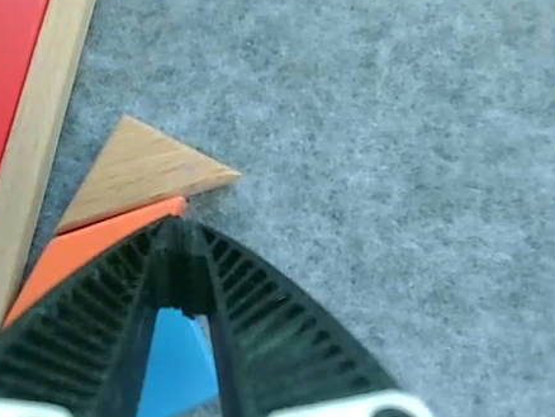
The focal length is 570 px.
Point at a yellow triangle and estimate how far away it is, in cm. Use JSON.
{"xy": [142, 167], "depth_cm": 14.2}
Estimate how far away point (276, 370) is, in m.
0.083
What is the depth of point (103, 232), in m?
0.137
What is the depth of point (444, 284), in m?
0.147
